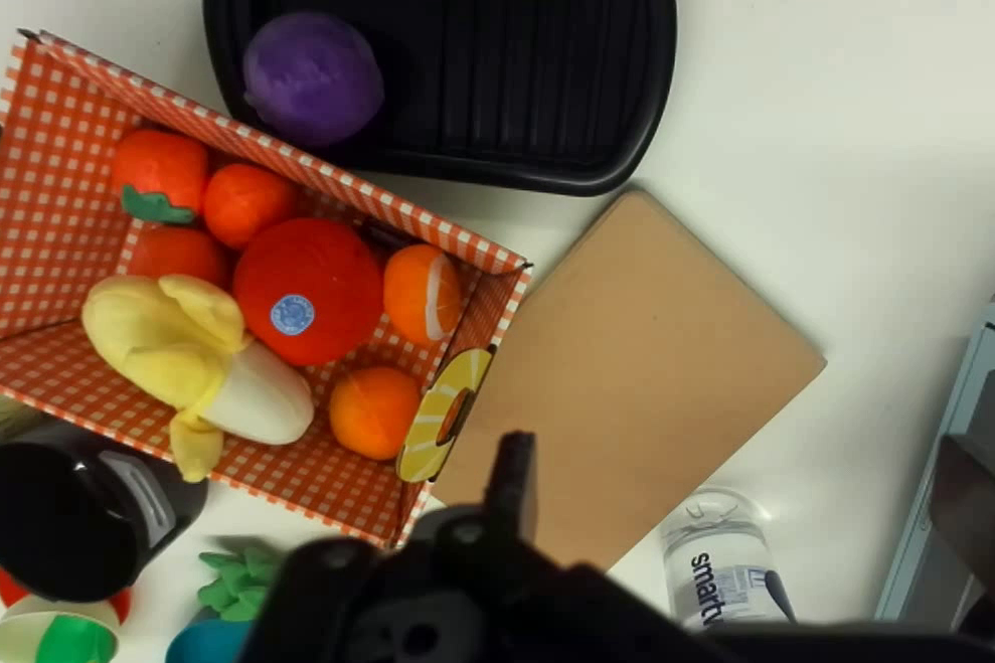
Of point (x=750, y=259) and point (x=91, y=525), point (x=750, y=259) is lower.
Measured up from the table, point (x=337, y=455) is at 0.064m.
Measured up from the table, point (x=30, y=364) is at 0.090m.
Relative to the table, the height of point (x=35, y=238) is 0.070m.
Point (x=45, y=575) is 0.081m above the table.
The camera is 0.461m above the table.
